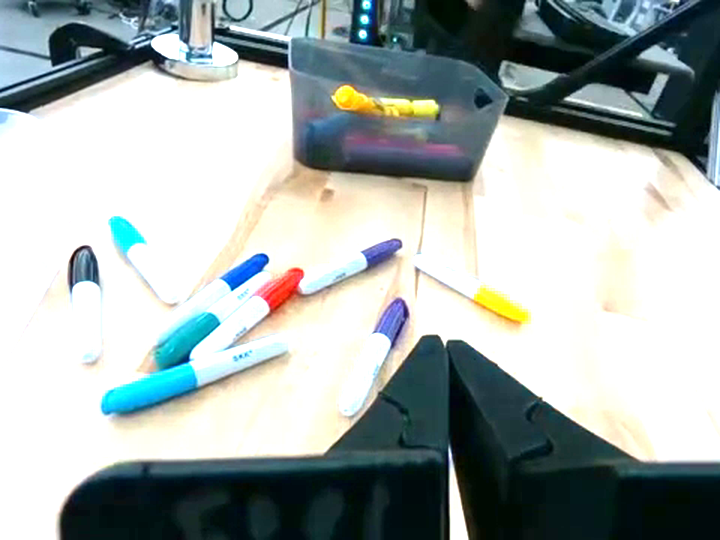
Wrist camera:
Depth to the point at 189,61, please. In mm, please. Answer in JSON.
{"result_mm": 511}
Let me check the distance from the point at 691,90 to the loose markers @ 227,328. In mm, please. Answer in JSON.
{"result_mm": 684}
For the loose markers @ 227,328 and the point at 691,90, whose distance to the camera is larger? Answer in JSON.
{"result": "point at 691,90"}
